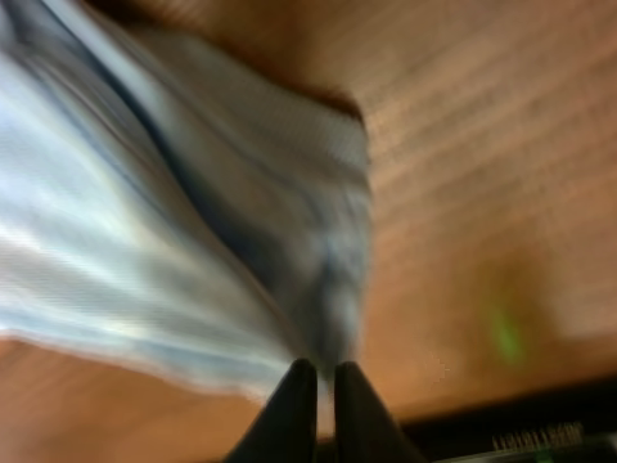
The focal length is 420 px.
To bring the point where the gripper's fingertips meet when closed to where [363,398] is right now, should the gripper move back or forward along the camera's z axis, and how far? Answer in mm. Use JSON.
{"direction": "back", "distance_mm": 23}

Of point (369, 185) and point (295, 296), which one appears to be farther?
point (295, 296)

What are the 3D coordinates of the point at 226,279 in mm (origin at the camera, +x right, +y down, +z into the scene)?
(-29, 17, 149)

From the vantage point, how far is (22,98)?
11.1 centimetres

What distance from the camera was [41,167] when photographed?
0.126 metres

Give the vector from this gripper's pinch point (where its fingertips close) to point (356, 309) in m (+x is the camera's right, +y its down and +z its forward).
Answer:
(0.016, -0.003, 0.075)

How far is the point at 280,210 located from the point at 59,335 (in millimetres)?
125

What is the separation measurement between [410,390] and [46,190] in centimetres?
19.4

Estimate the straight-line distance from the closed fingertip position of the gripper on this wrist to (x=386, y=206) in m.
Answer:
0.060

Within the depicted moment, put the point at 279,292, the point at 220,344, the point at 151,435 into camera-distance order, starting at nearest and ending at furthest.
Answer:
the point at 279,292 → the point at 220,344 → the point at 151,435

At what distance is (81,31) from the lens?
97 millimetres

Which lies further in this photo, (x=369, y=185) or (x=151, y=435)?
(x=151, y=435)

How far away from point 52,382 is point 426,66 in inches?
9.67

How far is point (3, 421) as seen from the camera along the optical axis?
27.4 cm

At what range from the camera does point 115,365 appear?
0.213m

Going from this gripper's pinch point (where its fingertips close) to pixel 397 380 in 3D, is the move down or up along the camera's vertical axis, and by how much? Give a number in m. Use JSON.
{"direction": "down", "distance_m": 0.043}

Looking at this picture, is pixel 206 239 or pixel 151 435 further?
pixel 151 435

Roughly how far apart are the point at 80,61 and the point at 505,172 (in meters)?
0.118

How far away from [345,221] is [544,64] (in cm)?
7.0

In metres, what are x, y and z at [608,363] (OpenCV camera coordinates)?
(0.145, 0.064, 0.195)

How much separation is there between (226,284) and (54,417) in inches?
7.96

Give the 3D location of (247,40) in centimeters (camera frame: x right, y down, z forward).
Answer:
(-1.4, -4.4, 9.6)

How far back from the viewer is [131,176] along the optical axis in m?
0.123

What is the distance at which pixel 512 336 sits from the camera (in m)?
0.185

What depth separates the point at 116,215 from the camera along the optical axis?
13.4 cm

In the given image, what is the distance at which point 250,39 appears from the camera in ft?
0.315

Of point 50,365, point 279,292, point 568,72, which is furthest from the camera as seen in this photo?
point 50,365
